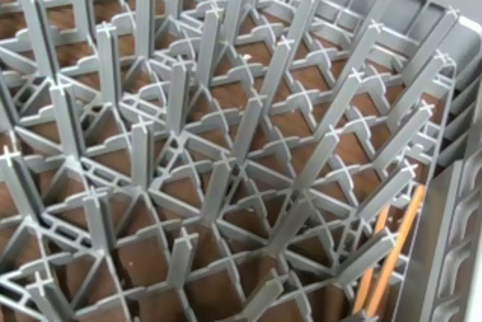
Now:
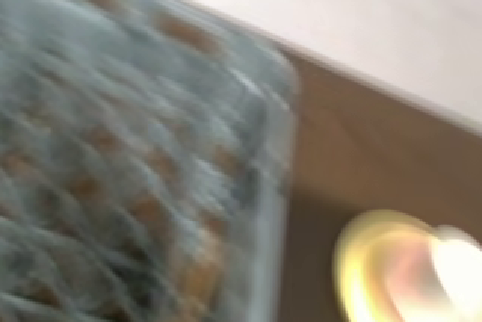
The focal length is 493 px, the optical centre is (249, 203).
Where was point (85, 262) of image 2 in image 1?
[289, 196]
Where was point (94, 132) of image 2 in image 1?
[303, 71]
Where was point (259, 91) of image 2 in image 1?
out of view
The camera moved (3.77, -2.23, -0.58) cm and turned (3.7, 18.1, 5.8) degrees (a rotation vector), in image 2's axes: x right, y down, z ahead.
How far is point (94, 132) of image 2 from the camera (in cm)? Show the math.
Same point in image 1: (303, 71)
Lens distortion: small
Without the rotation = (303, 71) rotated by (-3.7, -18.1, -5.8) degrees = (134, 106)
Shift in x = 134 − 94 = 40 px
Pixels from centre = 134 − 249 = -115 px
Depth = (focal length × move right − pixels from centre × move ahead) / shift = (493 × 3.77 − (-115) × (-0.58)) / 40 = (1858.61 − 66.7) / 40 = 1791.91 / 40 = 44.8 cm
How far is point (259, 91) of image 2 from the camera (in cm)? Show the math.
Same point in image 1: out of view, so can't triangulate
Depth ≈ 48.6 cm
